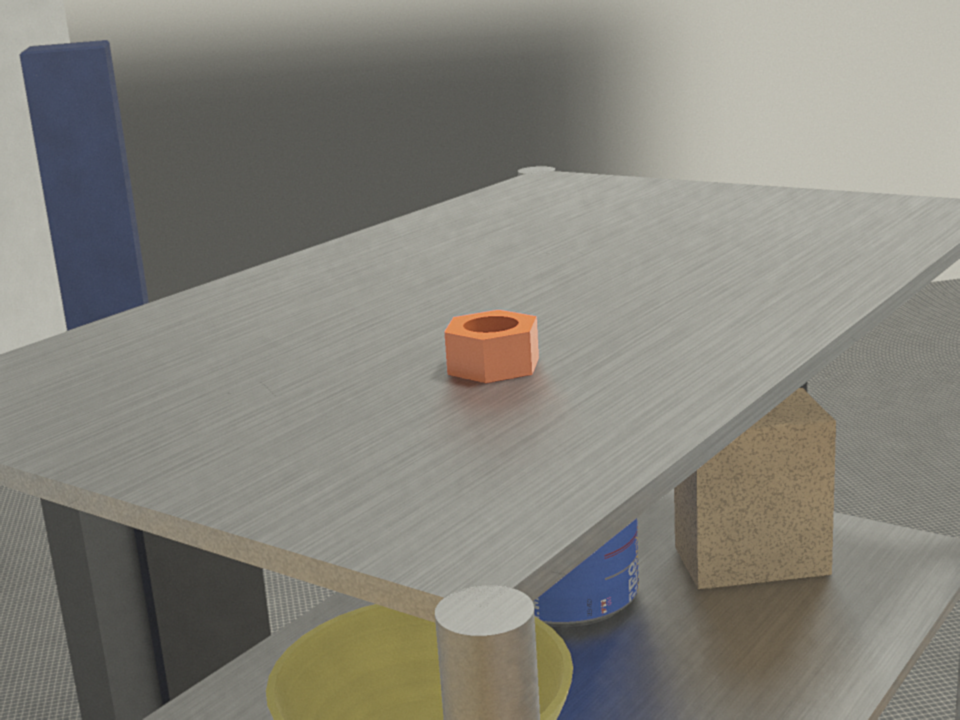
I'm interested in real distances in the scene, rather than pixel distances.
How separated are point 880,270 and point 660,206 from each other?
0.141m

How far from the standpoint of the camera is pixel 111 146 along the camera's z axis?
2.258m

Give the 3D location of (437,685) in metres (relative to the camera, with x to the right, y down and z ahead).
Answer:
(-0.017, 0.128, 0.512)

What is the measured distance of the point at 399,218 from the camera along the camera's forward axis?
600mm

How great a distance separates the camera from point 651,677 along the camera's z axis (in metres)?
0.521

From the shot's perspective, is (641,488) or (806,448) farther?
(806,448)

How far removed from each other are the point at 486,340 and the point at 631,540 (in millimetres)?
213

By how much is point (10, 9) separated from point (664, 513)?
5383mm

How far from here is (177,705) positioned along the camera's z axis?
1.716ft

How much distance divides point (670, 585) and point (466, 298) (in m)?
0.197

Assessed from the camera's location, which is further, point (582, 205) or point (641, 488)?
point (582, 205)

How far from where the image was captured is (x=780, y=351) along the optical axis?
392 millimetres

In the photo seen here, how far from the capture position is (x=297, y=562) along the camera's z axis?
28.7cm

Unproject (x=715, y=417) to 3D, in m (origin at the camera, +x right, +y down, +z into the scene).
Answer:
(0.062, 0.015, 0.345)

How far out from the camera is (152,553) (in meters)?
2.405

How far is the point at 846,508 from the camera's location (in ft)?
12.086

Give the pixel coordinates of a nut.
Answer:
(494, 349)

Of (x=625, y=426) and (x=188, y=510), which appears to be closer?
(x=188, y=510)
